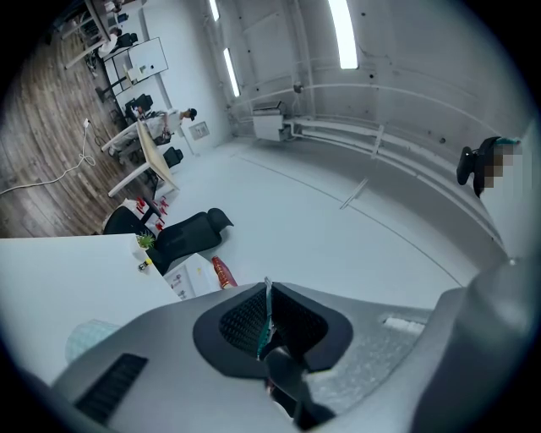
whats closer to the camera the spot at <274, 180> or the spot at <276, 156>
Reply in plain English.
I'd say the spot at <274, 180>.
Along the camera's viewing axis, how much farther is the spot at <265, 108> than the spot at <320, 232>? [m] Reply in plain English.
About 1.12 m.
Which lies at a shorter distance from the camera: the spot at <166, 259> or the spot at <302, 173>? Reply in plain English.
Closer: the spot at <166, 259>
What's the camera's distance to the spot at <197, 119>? [m] Reply in plain English.
Roughly 3.18 m from the viewpoint.
Checking: how far is the spot at <166, 259> from the spot at <274, 180>? [m] Reply in plain English.
Around 1.53 m, point to point.
distance the spot at <276, 156> and the spot at <265, 108>
[m] Reply in plain English.
It comes to 1.13 m.
